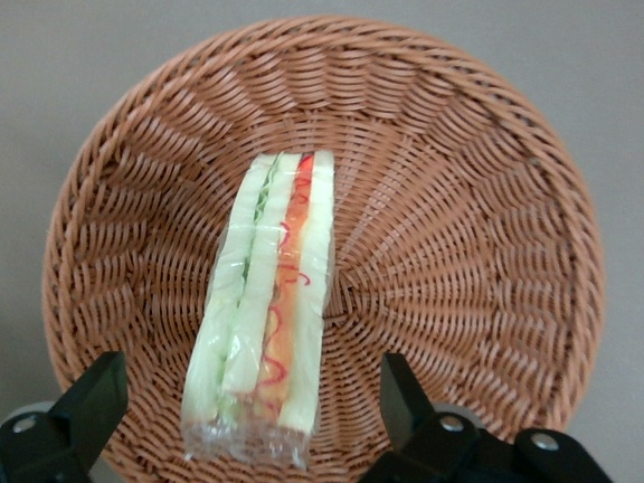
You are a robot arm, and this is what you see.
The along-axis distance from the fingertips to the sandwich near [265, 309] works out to 13 millimetres.
